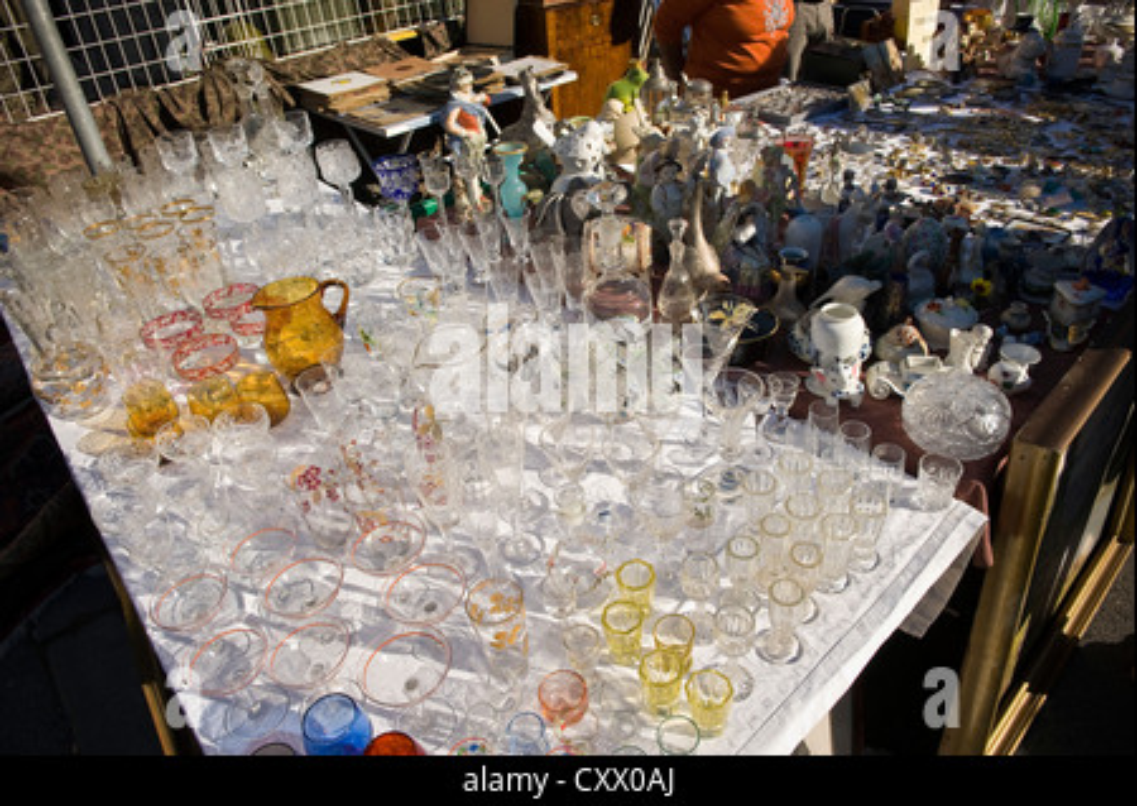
What's the straight distance from the stemmed glass located at x=509, y=488 over to the glass pitcher located at x=301, y=324? -> About 0.48 m
hey which is further back, the point at x=173, y=296 or the stemmed glass located at x=509, y=488 -> The point at x=173, y=296
Camera-to-glass bottle located at x=678, y=281 range? -> About 1.53 m
Can you tell how far the glass pitcher is from the camera? -> About 1.49 m
How far into the scene is the glass decanter located at x=612, y=264, counting from the camera? -> About 1.66 m
